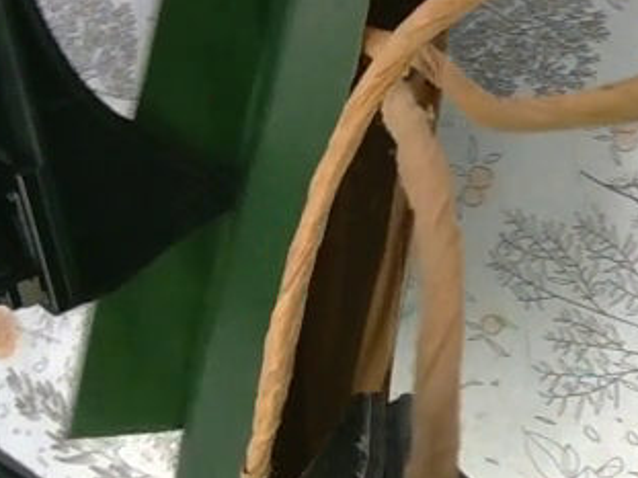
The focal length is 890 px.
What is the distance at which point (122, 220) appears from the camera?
0.279 meters

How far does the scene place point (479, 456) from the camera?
350mm

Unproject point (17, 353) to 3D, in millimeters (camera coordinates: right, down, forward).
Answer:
(-162, 63, 490)

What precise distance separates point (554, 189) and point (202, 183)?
13.8 cm

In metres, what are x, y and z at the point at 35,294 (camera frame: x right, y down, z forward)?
(-0.085, 0.017, 0.275)

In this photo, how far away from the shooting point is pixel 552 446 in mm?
336

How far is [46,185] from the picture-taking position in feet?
0.848

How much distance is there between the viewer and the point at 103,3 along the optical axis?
0.457 m

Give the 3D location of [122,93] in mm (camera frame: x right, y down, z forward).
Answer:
(-95, -71, 451)

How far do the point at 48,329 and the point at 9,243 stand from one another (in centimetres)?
21.8

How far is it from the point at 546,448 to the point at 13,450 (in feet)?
0.989

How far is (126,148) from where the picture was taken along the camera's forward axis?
0.274m

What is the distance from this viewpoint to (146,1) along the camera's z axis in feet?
1.452

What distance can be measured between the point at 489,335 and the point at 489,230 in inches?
1.64

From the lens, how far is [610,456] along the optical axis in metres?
0.324

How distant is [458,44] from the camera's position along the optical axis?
14.09 inches
